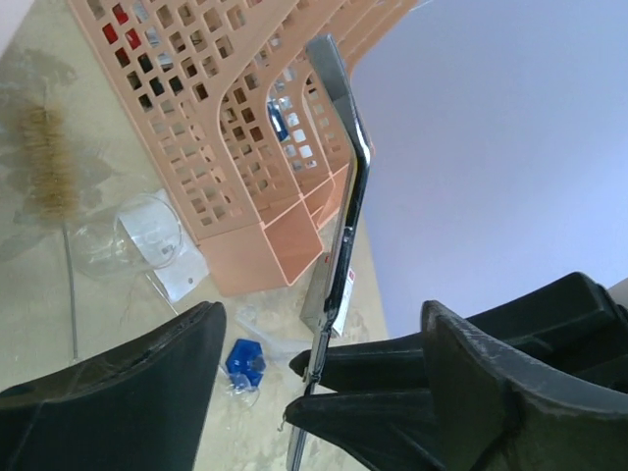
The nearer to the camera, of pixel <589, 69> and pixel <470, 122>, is pixel <589, 69>.
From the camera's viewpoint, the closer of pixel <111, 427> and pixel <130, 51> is pixel <111, 427>.
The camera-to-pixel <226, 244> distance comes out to 0.420 m.
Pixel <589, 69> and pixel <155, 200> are 0.612 m apart.
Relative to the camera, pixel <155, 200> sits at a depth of 0.408 m.
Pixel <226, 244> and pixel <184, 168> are 0.082 m apart.
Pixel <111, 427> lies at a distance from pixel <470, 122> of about 0.706 m.
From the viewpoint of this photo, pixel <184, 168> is 0.406 m away.
